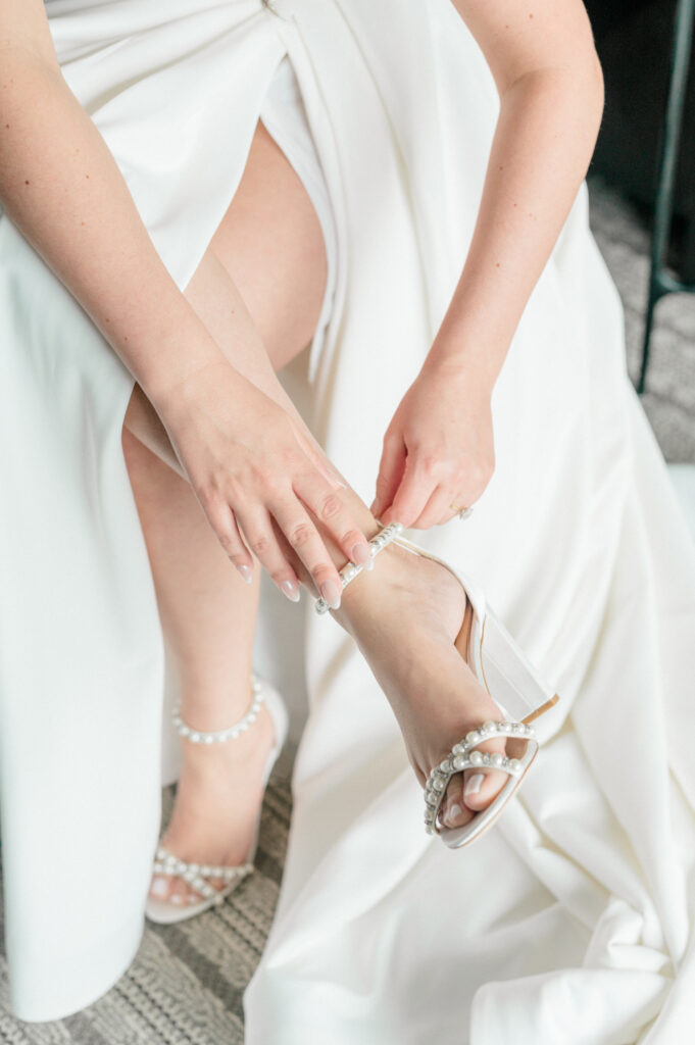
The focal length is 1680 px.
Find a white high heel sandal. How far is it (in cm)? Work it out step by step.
Pixel: (500, 686)
Edge pixels: (399, 523), (503, 808)
Size in pixels = √((503 - 399)² + (808 - 523)²) = 303 px
Real size ≈ 21.0 cm
Depth = focal length × real size / size in pixels = 1680 × 21.0 / 303 = 116.4 cm
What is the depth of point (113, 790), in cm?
135.4
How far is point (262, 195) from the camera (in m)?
1.32
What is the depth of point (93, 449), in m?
1.22
